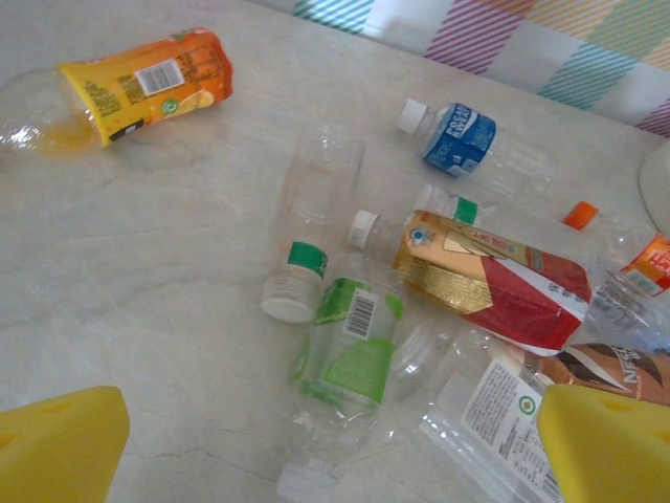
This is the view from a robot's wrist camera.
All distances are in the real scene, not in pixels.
> How far does point (26,460) sit from point (157,463)? Tell me briefly.
Straight-line distance, point (157,463) to point (26,460): 219 mm.
> Looking at this photo, what's the depth of point (355,367)? Answer in a sentence.
Judging by eye, point (355,367) is 254 mm from the camera.
> What distance separates point (447,20) from point (106,58)? Answer in a sentence.
Point (106,58) lies at a distance from point (447,20) of about 382 mm.
> Find the depth of point (26,460). Answer in a sentence.
From the viewpoint of this photo, point (26,460) is 63 mm away.
> Report the depth value at point (157,463). Answer in a sentence.
Seen from the camera, point (157,463) lies at a depth of 250 mm.
> I need to know which is nearer the camera, point (447,20) or point (320,419). Answer in a sentence.
For point (447,20) versus point (320,419), closer to the camera is point (320,419).
> Work out how far point (60,372) is from the camera's viewpoint. Answer in a sentence.
Along the camera's viewing axis, point (60,372) is 257 mm out.
> Compute the depth of point (106,58) in camera coordinates. Answer in a sentence.
The z-distance from the camera to point (106,58) is 304 mm.
